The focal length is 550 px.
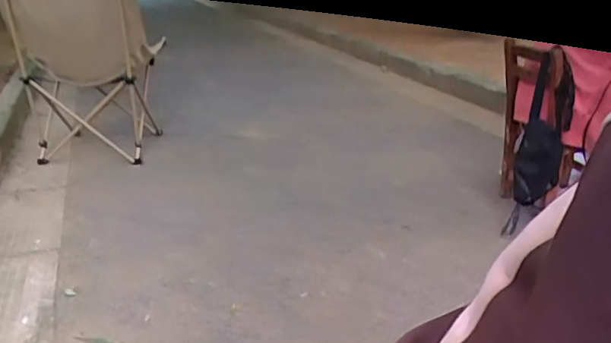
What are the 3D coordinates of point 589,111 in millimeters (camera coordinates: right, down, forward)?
(814, -171, 1585)

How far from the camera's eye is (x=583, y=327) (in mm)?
185

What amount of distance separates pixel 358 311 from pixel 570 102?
860 millimetres

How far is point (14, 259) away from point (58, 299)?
1.503 feet

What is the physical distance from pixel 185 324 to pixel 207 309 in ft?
0.393

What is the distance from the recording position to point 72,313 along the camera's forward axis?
1.606 meters

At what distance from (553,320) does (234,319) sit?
151.7 centimetres

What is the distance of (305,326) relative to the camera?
1.517 meters

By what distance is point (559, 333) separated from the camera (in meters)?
0.187

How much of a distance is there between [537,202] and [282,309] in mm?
917

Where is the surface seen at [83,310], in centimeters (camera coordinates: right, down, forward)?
(-64.7, 40.8, 161.6)

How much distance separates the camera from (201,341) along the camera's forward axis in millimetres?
1479

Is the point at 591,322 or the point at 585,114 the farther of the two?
the point at 585,114

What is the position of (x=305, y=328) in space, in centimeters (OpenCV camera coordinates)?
(0.1, 42.9, 150.5)

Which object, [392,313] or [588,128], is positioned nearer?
[392,313]

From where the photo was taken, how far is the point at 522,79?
1.729 metres

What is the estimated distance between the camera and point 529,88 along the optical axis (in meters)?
1.767

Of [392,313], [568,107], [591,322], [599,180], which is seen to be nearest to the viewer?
[591,322]

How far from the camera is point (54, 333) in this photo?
4.936 ft

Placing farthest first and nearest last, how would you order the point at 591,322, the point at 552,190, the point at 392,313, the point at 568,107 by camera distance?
the point at 552,190 → the point at 568,107 → the point at 392,313 → the point at 591,322

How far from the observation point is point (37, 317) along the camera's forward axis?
5.168 feet

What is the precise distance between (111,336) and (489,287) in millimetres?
1460

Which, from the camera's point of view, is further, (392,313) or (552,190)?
(552,190)
